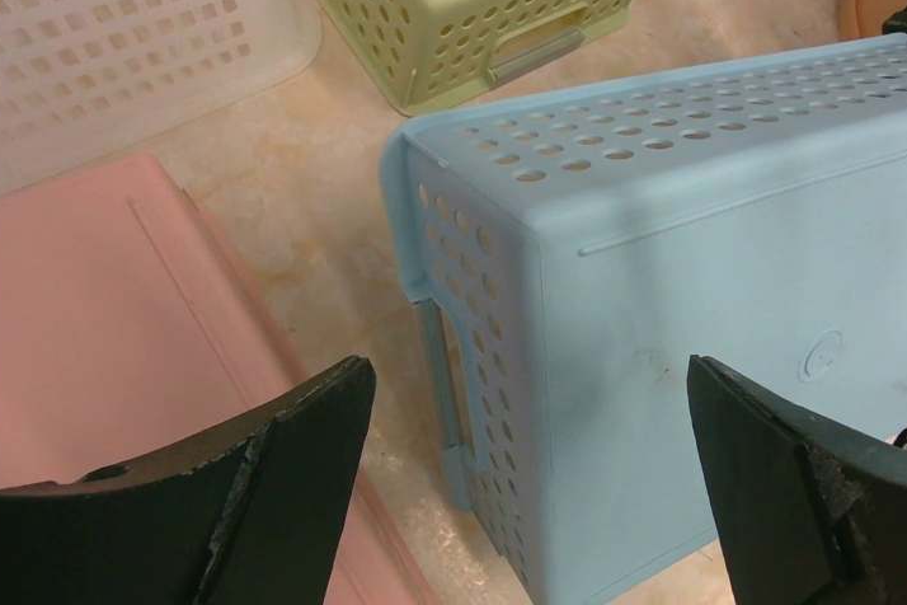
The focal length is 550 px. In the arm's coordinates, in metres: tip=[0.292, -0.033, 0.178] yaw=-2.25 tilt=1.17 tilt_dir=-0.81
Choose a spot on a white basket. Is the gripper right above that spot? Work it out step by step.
White basket: pixel (106, 65)
Spot straight below the gripper: (502, 383)
Offset right in the image ≈ -0.168 m
Offset up in the image ≈ 0.149 m
Image right, in the arm's axes = (cos(yaw), sin(yaw)) = (cos(-2.25), sin(-2.25)) = (-0.628, -0.778)
Image up, in the arm's axes = (-sin(yaw), cos(yaw)) = (0.778, -0.628)
Move = offset right × image right + offset up × image up = -0.168 × (-0.628, -0.778) + 0.149 × (0.778, -0.628) = (0.221, 0.037) m
Target = tip + move = (0.292, -0.033) + (0.221, 0.037) = (0.513, 0.004) m
Distance to move = √(0.221² + 0.037²) = 0.224 m
Lined up (within 0.02 m)? 0.224 ≥ 0.02, so no
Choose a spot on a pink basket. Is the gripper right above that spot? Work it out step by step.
Pink basket: pixel (121, 296)
Spot straight below the gripper: (502, 383)
Offset right in the image ≈ -0.127 m
Offset up in the image ≈ 0.031 m
Image right, in the arm's axes = (cos(yaw), sin(yaw)) = (cos(-2.25), sin(-2.25)) = (-0.628, -0.778)
Image up, in the arm's axes = (-sin(yaw), cos(yaw)) = (0.778, -0.628)
Move = offset right × image right + offset up × image up = -0.127 × (-0.628, -0.778) + 0.031 × (0.778, -0.628) = (0.104, 0.079) m
Target = tip + move = (0.292, -0.033) + (0.104, 0.079) = (0.396, 0.046) m
Distance to move = √(0.104² + 0.079²) = 0.131 m
Lined up (within 0.02 m)? 0.131 ≥ 0.02, so no
